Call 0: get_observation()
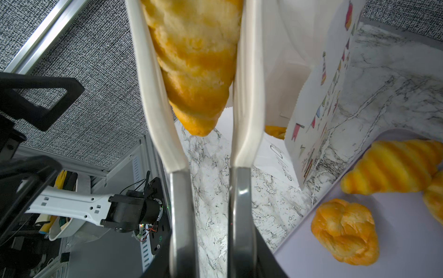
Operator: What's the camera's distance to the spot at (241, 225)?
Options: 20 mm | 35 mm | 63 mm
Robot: 63 mm
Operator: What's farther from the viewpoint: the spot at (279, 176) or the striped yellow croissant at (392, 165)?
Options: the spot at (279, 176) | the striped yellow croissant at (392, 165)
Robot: the spot at (279, 176)
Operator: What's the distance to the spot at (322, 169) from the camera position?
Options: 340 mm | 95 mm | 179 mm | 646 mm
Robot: 340 mm
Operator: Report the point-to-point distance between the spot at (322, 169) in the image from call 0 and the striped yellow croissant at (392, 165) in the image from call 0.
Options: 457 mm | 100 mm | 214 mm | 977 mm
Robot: 100 mm
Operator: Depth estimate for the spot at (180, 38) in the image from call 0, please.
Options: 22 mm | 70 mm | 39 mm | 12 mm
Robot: 70 mm
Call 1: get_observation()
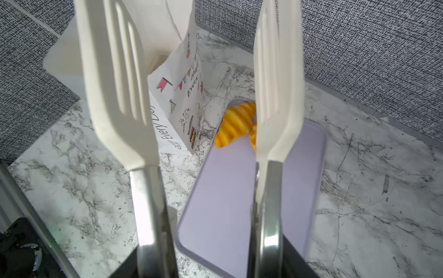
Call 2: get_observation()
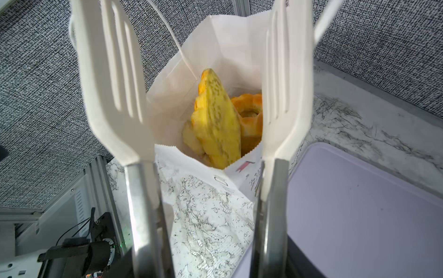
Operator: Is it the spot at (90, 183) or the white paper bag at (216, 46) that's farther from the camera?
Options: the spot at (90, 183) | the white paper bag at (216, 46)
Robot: the spot at (90, 183)
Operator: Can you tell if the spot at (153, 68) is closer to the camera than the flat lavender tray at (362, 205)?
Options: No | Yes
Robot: No
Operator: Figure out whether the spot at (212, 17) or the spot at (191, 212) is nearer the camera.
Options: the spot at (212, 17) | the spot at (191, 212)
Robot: the spot at (212, 17)
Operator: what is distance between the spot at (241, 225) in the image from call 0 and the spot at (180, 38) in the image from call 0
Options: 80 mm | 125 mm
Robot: 80 mm
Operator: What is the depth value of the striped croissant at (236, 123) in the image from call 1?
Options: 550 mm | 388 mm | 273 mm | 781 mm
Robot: 388 mm
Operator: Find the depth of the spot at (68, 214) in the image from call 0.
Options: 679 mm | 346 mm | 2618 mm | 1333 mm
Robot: 346 mm
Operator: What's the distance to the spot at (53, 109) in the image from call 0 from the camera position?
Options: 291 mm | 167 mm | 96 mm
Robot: 167 mm
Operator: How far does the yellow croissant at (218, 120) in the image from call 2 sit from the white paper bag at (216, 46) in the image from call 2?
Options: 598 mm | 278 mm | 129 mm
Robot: 129 mm
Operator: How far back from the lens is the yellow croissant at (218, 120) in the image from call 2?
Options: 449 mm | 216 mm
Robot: 216 mm
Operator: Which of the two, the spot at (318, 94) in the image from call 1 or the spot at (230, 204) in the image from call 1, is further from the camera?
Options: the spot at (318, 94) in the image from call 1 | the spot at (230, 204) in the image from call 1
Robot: the spot at (318, 94) in the image from call 1
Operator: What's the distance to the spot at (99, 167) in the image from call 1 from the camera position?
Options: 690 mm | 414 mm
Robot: 414 mm
